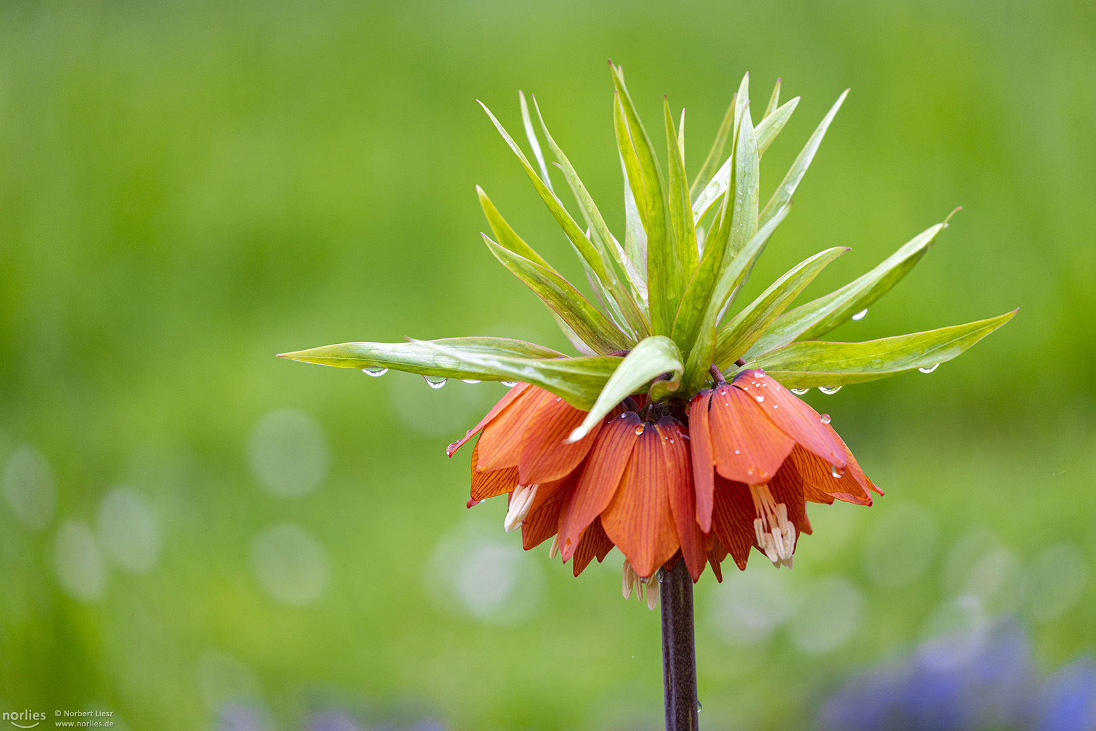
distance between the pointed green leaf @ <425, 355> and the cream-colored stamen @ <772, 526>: 0.121 m
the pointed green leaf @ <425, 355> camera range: 0.297 m
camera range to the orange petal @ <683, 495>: 0.294 m
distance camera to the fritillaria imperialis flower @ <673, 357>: 0.291 m
